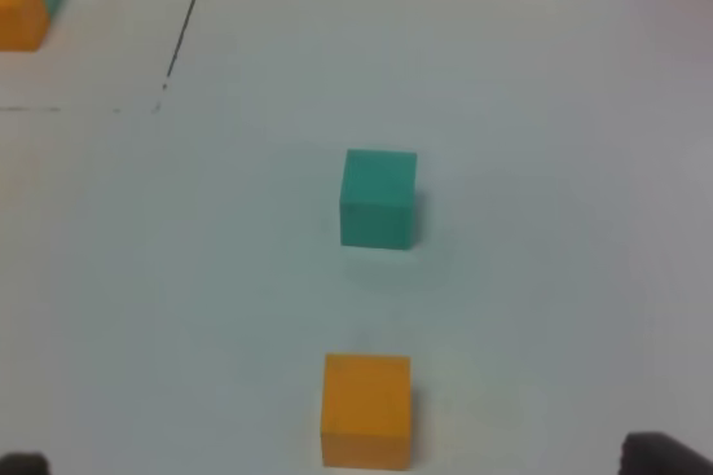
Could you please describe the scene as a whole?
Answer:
The view looks down on a pale grey surface, where a teal cube sits near the centre and an orange cube lies below it. Part of another orange object, with a little teal beside it, is visible in the upper left corner near some thin dark lines. Dark gripper tips appear at the two lower corners.
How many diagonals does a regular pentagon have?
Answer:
Five diagonals
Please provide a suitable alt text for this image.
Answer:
A teal cube and an orange cube rest on a pale surface, with parts of other objects at the upper left.
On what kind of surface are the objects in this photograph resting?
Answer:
A smooth, pale grey surface
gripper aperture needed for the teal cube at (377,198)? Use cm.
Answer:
Around 4.1cm across.
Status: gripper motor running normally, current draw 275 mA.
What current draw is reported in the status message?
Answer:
275 mA
